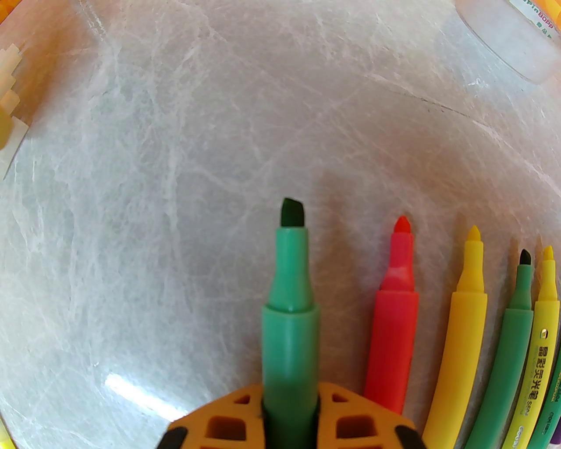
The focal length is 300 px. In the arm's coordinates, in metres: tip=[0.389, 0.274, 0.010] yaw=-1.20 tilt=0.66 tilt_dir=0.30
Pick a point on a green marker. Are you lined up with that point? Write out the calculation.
Green marker: at (289, 308)
Where the gripper would land, going straight down: (289, 387)
Offset right in the image ≈ -0.002 m
Offset up in the image ≈ 0.029 m
Image right, in the arm's axes = (cos(yaw), sin(yaw)) = (cos(-1.20), sin(-1.20)) = (0.362, -0.932)
Image up, in the arm's axes = (-sin(yaw), cos(yaw)) = (0.932, 0.362)
Move = offset right × image right + offset up × image up = -0.002 × (0.362, -0.932) + 0.029 × (0.932, 0.362) = (0.026, 0.012) m
Goal = tip + move = (0.389, 0.274) + (0.026, 0.012) = (0.415, 0.286) m
Distance to move = √(0.026² + 0.012²) = 0.029 m
Lined up (within 0.02 m)? 0.029 ≥ 0.02, so no
